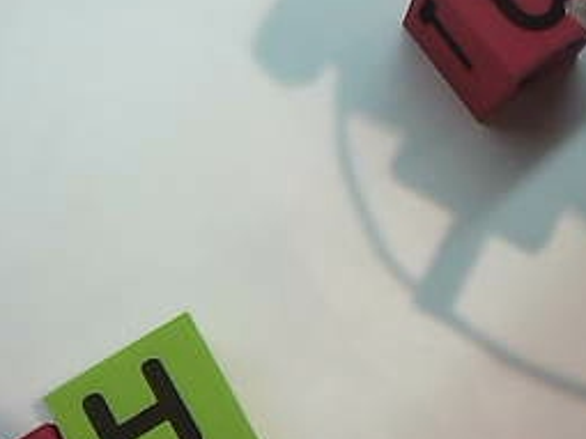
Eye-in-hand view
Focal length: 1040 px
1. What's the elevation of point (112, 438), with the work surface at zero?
2.0 inches
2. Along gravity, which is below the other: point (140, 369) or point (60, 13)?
point (60, 13)
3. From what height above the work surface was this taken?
15.1 inches
